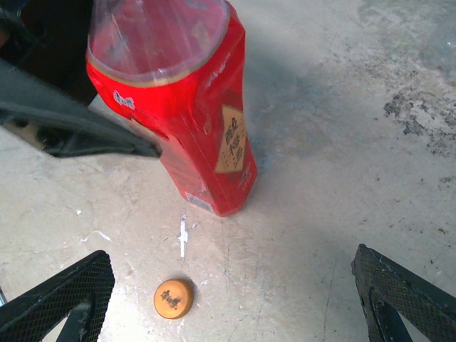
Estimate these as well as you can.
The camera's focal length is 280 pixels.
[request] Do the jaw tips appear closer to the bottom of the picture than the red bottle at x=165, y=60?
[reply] yes
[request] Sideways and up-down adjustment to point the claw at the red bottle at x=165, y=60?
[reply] 24 millimeters to the left; 62 millimeters up
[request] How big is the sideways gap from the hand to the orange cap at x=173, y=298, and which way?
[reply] 46 millimeters to the left
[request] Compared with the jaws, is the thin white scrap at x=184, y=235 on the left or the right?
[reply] left
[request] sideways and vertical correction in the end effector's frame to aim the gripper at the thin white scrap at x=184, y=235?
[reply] 43 millimeters to the left; 96 millimeters down
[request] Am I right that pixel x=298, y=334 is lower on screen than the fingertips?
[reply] yes
